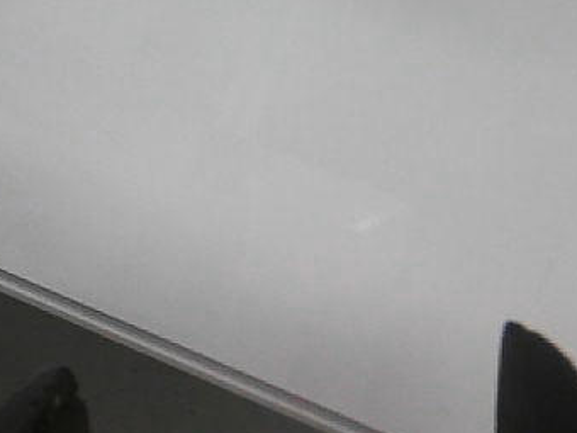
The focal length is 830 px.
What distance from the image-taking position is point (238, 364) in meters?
0.503

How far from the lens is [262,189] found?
17.00 inches

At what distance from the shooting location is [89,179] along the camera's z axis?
468 mm

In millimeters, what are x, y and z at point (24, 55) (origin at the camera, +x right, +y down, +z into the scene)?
(-139, -85, 440)

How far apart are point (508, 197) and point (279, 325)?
0.155 metres

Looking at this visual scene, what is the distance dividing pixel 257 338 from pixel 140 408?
774 mm

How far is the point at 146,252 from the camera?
0.481 metres

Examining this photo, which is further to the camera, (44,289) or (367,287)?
(44,289)

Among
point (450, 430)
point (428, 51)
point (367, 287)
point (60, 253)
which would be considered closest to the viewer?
point (428, 51)

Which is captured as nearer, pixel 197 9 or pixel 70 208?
pixel 197 9

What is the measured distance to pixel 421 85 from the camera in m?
0.374

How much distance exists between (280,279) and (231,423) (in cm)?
79.2

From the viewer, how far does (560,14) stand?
0.338 meters

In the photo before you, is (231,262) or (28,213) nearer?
(231,262)

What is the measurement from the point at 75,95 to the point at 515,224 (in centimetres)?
23.5

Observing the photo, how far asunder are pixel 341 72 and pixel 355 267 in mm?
108

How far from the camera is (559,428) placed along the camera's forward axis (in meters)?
0.094

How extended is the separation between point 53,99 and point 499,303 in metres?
0.256

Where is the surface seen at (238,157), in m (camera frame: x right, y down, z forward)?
(-0.026, -0.030, 0.427)

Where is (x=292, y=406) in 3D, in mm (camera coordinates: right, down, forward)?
(2, 113, 502)

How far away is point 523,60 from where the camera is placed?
0.353 metres

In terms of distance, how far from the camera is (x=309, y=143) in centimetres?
40.9

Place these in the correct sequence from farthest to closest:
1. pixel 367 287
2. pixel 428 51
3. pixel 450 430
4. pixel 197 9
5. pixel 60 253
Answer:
pixel 60 253
pixel 450 430
pixel 367 287
pixel 197 9
pixel 428 51
